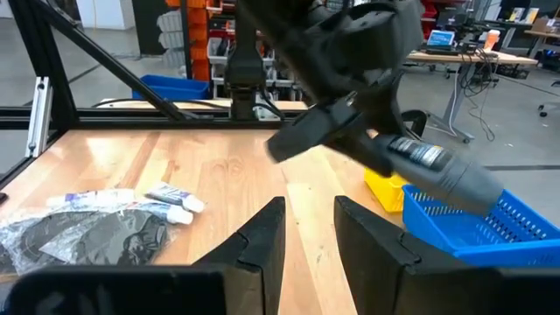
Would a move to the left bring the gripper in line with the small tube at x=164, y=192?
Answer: yes
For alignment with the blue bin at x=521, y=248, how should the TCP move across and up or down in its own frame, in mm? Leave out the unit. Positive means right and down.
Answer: 247, 139
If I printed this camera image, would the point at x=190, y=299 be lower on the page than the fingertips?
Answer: yes
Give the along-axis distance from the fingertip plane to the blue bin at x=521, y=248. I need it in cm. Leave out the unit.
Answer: 15
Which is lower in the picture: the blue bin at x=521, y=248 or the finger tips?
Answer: the blue bin at x=521, y=248
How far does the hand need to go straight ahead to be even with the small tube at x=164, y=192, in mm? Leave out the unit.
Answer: 267
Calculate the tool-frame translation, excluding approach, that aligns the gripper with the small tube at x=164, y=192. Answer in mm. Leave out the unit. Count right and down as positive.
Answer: -180, 133
